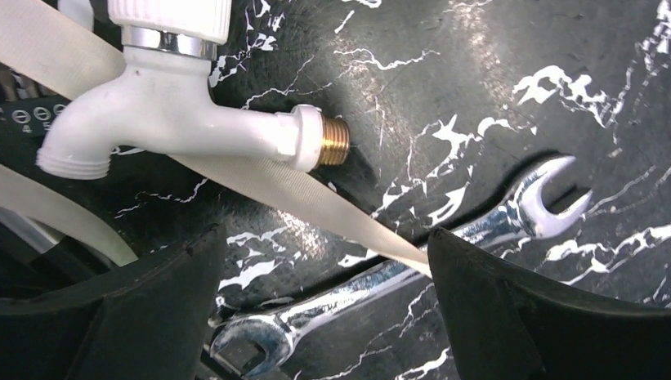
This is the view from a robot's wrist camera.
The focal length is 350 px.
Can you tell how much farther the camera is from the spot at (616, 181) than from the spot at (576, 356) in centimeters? That's about 14.5 centimetres.
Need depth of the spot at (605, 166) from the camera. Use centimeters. 20.0 centimetres.
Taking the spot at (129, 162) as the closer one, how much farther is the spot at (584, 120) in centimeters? That's about 3.4 centimetres.
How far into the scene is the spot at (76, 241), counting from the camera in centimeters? I'd say 16.7 centimetres.
